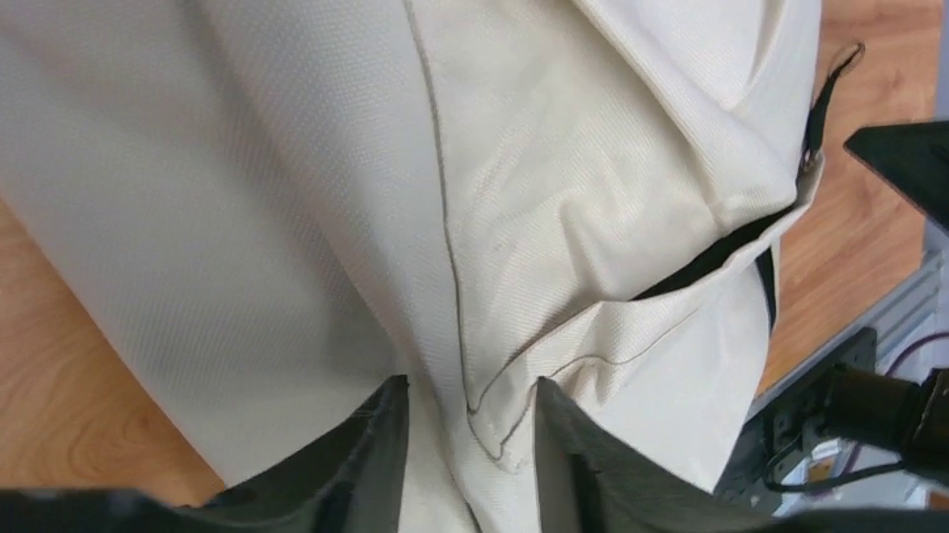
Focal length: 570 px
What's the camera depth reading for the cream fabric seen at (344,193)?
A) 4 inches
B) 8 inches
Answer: A)
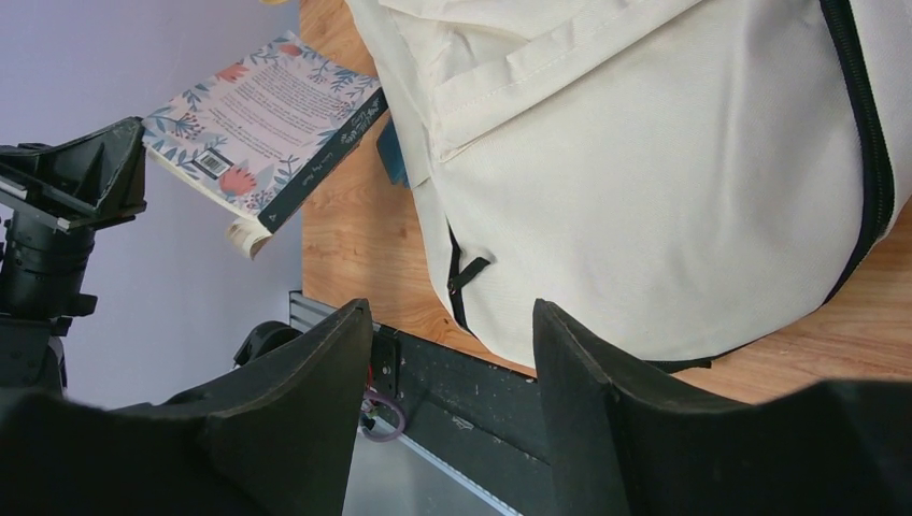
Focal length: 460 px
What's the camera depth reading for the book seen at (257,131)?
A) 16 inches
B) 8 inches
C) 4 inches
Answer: A)
